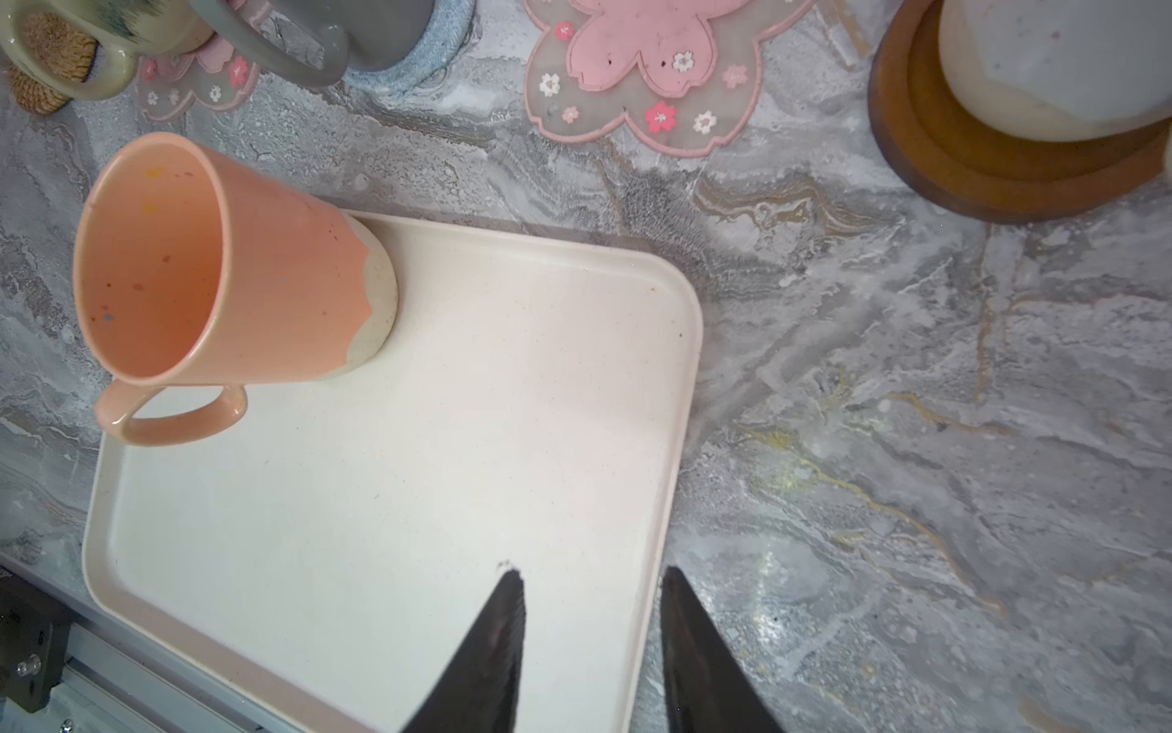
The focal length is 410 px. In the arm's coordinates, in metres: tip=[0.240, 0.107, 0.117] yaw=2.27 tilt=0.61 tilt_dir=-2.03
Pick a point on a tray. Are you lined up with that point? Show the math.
Tray: pixel (307, 545)
Where the gripper would land if it went straight down: (644, 490)
Offset right in the picture: about -0.204 m
Offset up in the picture: about -0.042 m
Picture right, in the arm's axes = (cos(yaw), sin(yaw)) = (cos(2.27), sin(2.27)) = (-0.644, 0.765)
Picture up, in the arm's axes = (-sin(yaw), cos(yaw)) = (-0.765, -0.644)
Move = offset right * picture right + offset up * picture up = -0.204 * (-0.644, 0.765) + (-0.042) * (-0.765, -0.644) = (0.164, -0.129) m
Goal = tip + move = (0.240, 0.107) + (0.164, -0.129) = (0.404, -0.022) m
Length of the move = sqrt(0.164^2 + (-0.129)^2) = 0.209 m
Lined up (within 0.02 m)? 0.209 >= 0.02, so no
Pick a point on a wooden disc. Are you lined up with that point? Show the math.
Wooden disc: pixel (1003, 179)
Where the gripper would land if it went straight down: (644, 490)
Offset right in the picture: about 0.141 m
Offset up in the picture: about 0.118 m
Picture right, in the arm's axes = (cos(yaw), sin(yaw)) = (cos(2.27), sin(2.27)) = (-0.644, 0.765)
Picture up, in the arm's axes = (-sin(yaw), cos(yaw)) = (-0.765, -0.644)
Move = offset right * picture right + offset up * picture up = 0.141 * (-0.644, 0.765) + 0.118 * (-0.765, -0.644) = (-0.181, 0.032) m
Goal = tip + move = (0.240, 0.107) + (-0.181, 0.032) = (0.059, 0.139) m
Length of the move = sqrt((-0.181)^2 + 0.032^2) = 0.184 m
Lined up (within 0.02 m)? 0.184 >= 0.02, so no
